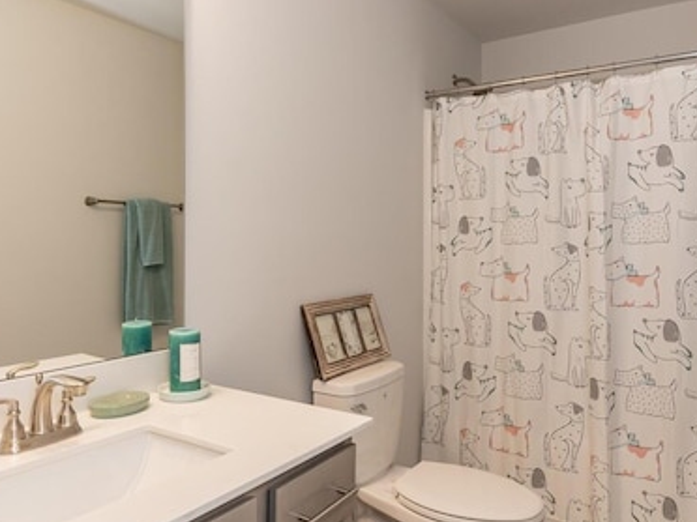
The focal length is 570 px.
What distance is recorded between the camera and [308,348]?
1907 mm

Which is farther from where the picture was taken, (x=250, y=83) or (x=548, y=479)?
(x=548, y=479)

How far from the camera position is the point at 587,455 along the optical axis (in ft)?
7.32

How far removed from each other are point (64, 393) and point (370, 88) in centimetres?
157

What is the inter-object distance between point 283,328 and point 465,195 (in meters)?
1.10

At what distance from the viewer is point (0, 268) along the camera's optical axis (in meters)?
1.14

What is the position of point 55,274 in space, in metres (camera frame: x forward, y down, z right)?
(1.24, 0.03, -0.65)

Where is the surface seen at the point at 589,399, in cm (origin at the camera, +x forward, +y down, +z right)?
(221, 53, 91)

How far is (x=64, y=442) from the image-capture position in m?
1.10

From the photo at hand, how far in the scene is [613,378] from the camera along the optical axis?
2179 mm

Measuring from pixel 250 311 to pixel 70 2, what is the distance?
92 cm

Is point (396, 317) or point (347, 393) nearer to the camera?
point (347, 393)

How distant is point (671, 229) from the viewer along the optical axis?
6.80 feet

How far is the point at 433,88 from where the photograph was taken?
2637 mm

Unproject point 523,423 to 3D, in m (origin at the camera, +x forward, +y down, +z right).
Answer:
(2.35, 0.66, 0.71)

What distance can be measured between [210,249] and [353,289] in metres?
0.71

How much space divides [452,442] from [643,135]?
1.46 m

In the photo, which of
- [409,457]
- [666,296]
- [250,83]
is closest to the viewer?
[250,83]

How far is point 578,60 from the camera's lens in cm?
289

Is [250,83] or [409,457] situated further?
[409,457]

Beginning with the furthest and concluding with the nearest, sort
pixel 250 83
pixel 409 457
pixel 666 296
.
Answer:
pixel 409 457, pixel 666 296, pixel 250 83

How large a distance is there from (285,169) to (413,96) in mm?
955

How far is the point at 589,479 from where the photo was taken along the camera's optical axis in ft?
7.31
